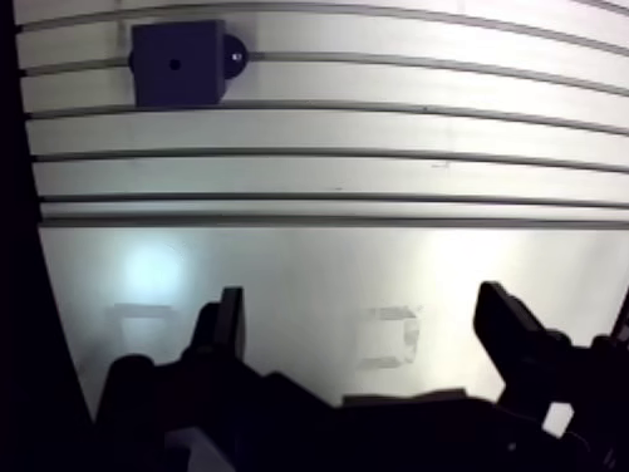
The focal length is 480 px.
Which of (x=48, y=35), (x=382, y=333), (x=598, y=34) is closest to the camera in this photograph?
(x=48, y=35)

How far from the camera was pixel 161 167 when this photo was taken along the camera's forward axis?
492mm

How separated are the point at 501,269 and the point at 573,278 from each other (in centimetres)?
12.1

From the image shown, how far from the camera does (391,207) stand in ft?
1.753

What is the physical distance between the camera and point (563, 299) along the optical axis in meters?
0.599

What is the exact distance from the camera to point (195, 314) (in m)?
0.565

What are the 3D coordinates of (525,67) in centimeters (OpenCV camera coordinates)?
(23.4, -18.4, 47.0)

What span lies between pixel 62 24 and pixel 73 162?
6.08 inches

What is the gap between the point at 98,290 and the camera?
53.9 cm

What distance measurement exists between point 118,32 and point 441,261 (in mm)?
439

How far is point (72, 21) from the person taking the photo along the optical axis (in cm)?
41.9

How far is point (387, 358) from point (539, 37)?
440mm

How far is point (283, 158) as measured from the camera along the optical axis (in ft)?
1.636

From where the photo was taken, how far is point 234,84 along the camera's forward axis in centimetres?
46.0

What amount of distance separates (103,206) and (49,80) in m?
0.156

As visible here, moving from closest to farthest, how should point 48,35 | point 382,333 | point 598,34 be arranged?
point 48,35 < point 598,34 < point 382,333

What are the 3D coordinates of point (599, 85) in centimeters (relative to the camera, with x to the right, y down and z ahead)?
(34.7, -18.0, 48.8)

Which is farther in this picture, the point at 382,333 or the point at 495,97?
the point at 382,333

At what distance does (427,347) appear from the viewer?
0.617 meters

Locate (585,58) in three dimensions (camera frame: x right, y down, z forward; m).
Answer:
(0.318, -0.204, 0.467)

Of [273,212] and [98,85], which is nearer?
[98,85]

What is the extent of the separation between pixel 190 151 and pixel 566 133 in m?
0.433

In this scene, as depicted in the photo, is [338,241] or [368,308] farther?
[368,308]
